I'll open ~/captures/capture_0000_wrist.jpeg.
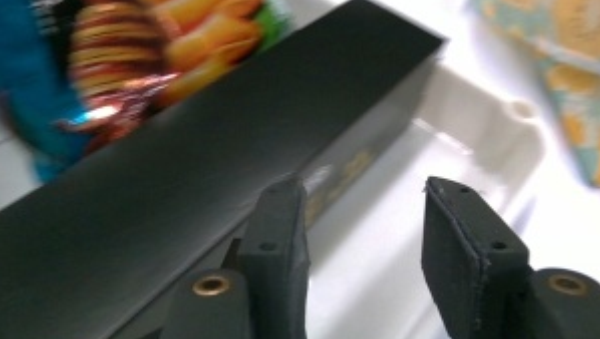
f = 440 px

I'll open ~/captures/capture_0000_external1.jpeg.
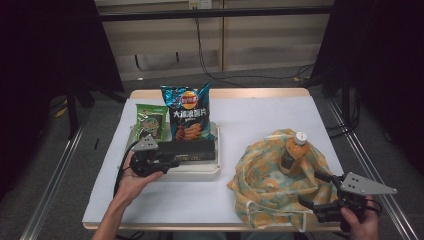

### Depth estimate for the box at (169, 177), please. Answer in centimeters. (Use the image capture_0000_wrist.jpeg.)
Approx. 13.1 centimetres.

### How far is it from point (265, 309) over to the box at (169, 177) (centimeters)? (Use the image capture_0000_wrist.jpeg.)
Approx. 6.9 centimetres.

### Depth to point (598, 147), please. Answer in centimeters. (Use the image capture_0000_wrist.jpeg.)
Approx. 21.8 centimetres.

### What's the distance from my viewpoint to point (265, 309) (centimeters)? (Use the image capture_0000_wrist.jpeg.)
Approx. 7.4 centimetres.

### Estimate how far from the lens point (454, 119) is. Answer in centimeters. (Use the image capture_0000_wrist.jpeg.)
Approx. 22.1 centimetres.

